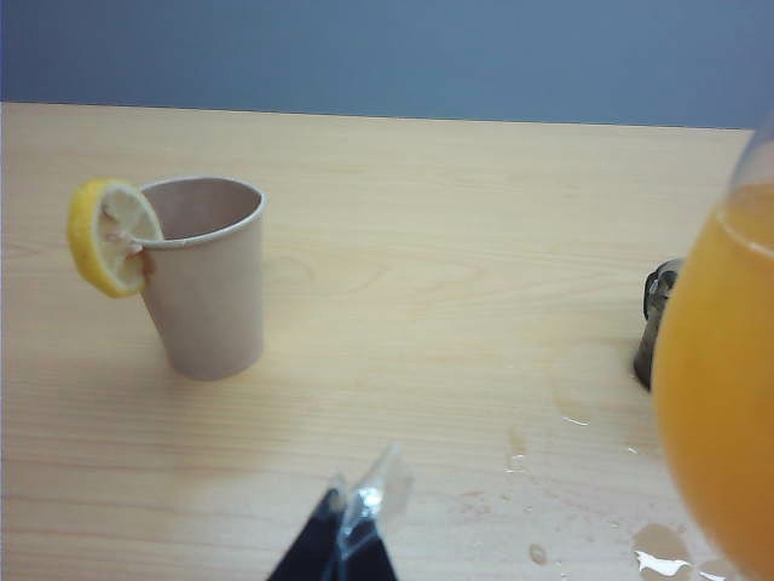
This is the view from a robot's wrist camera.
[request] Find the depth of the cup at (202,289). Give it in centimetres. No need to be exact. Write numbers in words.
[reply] Twenty-seven centimetres
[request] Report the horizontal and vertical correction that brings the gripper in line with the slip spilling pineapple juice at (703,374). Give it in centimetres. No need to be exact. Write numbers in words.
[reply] Right by six centimetres; up by two centimetres
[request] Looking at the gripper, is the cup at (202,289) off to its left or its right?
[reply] Left
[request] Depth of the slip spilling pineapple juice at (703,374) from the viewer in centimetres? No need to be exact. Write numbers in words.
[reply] Ten centimetres
